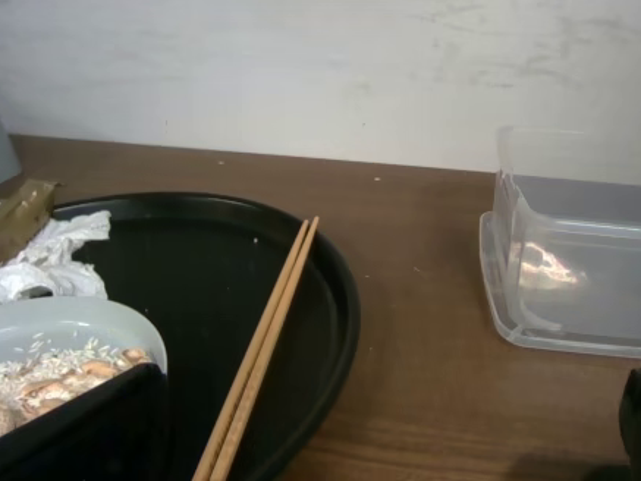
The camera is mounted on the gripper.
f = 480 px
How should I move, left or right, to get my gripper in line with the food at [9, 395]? left
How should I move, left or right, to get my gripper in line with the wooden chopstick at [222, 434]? left
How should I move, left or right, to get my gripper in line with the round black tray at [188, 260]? left
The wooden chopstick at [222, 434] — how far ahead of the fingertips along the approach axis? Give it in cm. 11.4
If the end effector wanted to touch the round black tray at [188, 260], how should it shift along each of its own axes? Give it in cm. 18.0 left, 13.7 down, 28.9 forward
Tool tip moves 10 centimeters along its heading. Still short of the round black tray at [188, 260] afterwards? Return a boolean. true
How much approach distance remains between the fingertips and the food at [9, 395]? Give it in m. 0.131
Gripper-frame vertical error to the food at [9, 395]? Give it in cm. 13.7 down
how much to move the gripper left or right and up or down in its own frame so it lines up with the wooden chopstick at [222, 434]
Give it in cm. 9.4 left, 14.7 down
